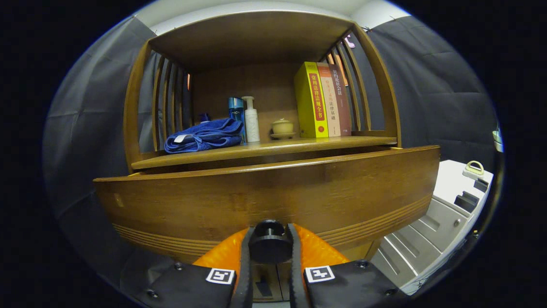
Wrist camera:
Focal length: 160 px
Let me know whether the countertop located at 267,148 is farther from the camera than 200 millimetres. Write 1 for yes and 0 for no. 1
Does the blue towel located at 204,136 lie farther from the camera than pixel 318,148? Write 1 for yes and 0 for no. 1
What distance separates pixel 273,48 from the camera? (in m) ~0.489 metres
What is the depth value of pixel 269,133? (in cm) ~65.2 centimetres
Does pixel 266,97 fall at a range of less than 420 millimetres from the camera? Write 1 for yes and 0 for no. 0
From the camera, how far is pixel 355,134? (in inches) ~17.9 inches
